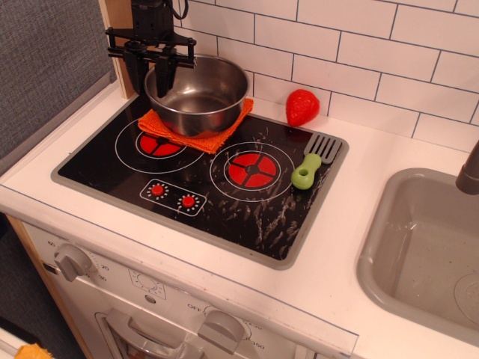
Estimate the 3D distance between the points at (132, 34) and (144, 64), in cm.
3.9
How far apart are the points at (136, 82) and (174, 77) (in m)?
0.043
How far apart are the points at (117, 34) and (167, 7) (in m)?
0.062
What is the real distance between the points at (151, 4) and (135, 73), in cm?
8.0
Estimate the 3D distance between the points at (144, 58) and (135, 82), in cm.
2.9
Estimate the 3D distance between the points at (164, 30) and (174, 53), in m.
0.026
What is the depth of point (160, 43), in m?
0.483
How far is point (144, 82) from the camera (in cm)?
53.3
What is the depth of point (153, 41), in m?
0.483
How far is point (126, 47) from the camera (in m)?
0.502
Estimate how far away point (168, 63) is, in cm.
49.2
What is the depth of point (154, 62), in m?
0.505
